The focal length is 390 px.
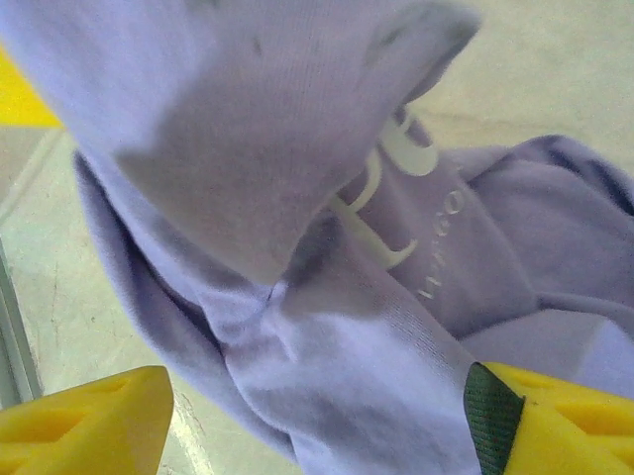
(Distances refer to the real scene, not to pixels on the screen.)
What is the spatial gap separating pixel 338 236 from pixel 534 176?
17.2 centimetres

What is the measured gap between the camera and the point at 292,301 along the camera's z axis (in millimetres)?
103

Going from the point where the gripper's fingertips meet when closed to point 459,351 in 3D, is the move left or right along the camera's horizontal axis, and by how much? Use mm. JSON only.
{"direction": "right", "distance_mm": 38}

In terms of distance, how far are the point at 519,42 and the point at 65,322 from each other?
1.466 ft

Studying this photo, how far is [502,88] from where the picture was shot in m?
0.32

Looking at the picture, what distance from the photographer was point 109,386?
80mm

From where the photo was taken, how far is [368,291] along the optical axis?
3.98 inches

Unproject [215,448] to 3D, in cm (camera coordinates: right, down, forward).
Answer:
(-6.1, 13.2, 24.3)

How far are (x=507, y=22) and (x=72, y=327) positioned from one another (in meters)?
0.46

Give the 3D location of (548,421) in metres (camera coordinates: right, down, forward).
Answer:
(0.039, 0.030, 0.064)

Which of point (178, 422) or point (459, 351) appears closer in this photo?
point (459, 351)

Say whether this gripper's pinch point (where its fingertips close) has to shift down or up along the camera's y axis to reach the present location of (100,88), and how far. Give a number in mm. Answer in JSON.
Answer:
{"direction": "up", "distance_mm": 63}

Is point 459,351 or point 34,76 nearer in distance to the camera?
point 34,76

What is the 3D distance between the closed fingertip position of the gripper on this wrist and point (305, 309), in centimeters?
2.0

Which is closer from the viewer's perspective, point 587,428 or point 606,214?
point 587,428

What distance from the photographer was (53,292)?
0.32 meters

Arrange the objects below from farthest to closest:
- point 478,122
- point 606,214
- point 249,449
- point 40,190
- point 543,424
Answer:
point 40,190, point 478,122, point 249,449, point 606,214, point 543,424

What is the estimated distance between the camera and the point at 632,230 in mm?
213

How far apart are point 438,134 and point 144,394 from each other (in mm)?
293

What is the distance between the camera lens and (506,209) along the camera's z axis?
21.8 cm

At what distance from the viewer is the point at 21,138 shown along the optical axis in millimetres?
421

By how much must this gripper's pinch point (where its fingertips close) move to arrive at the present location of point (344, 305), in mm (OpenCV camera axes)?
(7, -18, 9)

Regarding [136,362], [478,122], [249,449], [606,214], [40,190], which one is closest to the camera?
[606,214]

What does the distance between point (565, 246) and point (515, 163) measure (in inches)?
2.14

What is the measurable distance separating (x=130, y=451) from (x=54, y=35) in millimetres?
77

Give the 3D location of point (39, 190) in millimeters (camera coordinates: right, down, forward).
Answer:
(-268, -48, 379)

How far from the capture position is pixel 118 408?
72mm
